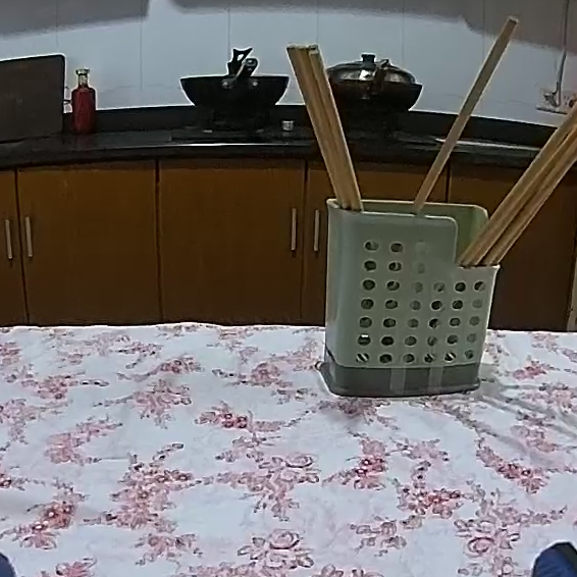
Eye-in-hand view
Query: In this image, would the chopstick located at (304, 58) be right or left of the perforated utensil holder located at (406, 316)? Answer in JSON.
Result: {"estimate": "left"}
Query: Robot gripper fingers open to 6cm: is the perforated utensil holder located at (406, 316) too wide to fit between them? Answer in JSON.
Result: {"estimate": true}
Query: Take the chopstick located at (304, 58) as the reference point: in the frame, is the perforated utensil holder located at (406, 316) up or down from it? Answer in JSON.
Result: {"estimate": "down"}
